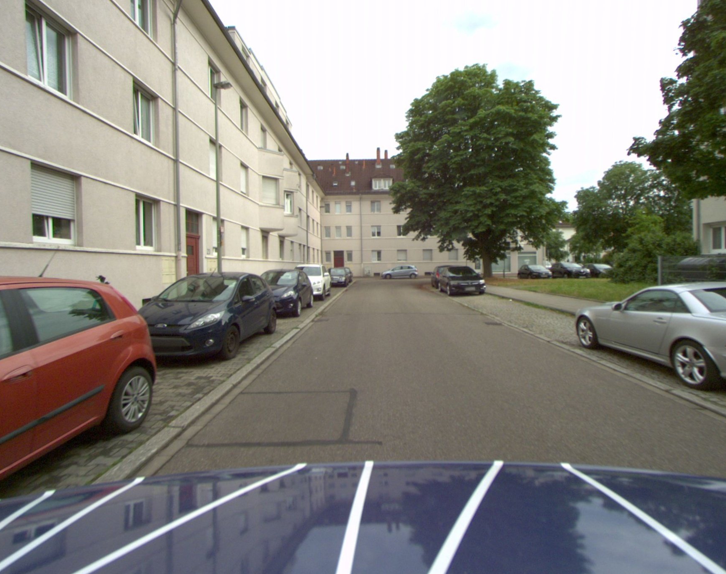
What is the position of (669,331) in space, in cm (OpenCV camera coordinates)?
(411, 58, 507)

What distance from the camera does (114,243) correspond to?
921 centimetres

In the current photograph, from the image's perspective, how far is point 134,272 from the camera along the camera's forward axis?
10.0 meters

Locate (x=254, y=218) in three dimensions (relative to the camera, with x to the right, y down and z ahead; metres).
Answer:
(-5.55, -3.53, 19.71)

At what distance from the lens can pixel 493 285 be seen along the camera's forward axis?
25336mm

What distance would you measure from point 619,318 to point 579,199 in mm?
54939

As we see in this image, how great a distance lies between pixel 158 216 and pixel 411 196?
789 inches

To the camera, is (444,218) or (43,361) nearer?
(43,361)

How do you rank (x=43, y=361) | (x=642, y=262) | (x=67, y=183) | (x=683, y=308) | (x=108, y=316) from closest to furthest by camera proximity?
1. (x=43, y=361)
2. (x=108, y=316)
3. (x=683, y=308)
4. (x=67, y=183)
5. (x=642, y=262)

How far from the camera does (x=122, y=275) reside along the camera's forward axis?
31.3ft

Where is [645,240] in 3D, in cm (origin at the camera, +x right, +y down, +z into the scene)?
(1440, -236, 1907)

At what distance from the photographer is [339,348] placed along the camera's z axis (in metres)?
7.97

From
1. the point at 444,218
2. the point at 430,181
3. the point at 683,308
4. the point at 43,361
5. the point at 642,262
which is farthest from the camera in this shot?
the point at 430,181

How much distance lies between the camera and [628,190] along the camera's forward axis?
49103mm

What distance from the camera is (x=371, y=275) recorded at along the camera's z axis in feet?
153

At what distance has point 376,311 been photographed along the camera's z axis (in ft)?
45.7

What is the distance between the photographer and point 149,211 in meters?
11.1

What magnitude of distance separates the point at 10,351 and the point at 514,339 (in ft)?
28.1

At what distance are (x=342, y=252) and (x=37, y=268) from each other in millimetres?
44610

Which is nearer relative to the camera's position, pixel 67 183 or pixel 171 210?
pixel 67 183

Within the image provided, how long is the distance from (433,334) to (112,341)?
698 centimetres

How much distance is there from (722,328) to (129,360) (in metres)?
6.61

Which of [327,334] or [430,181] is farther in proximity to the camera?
[430,181]
